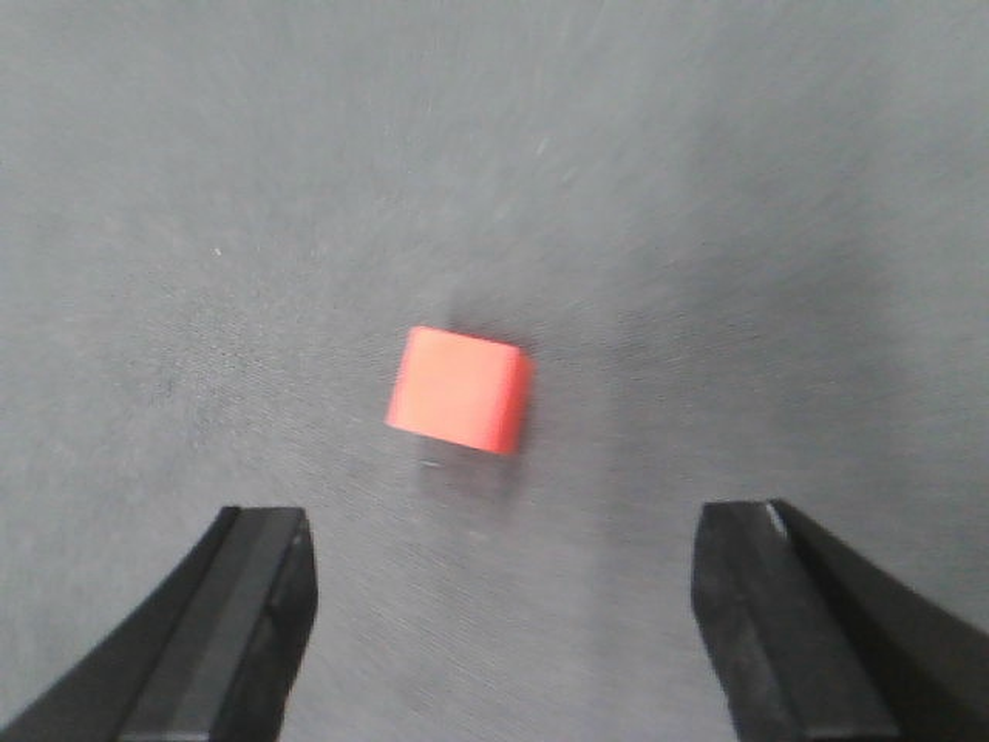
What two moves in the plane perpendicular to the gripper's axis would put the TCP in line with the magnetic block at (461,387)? 1.0 cm left, then 3.3 cm down
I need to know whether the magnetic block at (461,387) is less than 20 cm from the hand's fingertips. Yes
